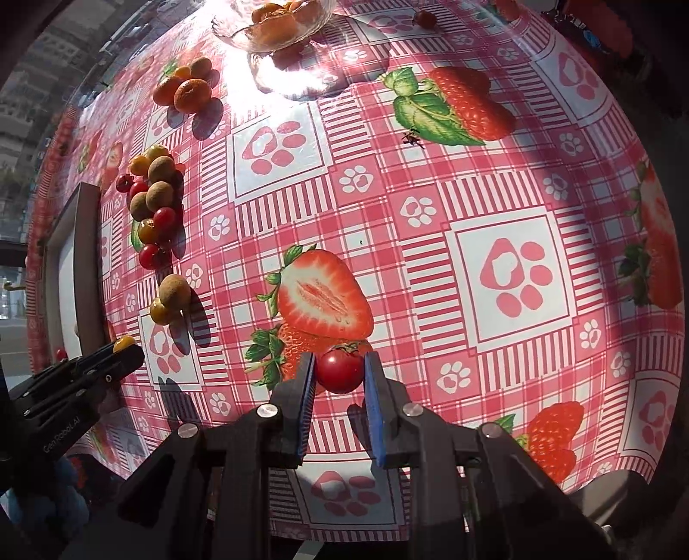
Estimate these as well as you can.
the red fruit at pixel [321, 300] how wide
a) 94 mm b) 51 mm
b) 51 mm
Quick one: depth of the red fruit at pixel [321, 300]?
a) 146 mm b) 245 mm
a) 146 mm
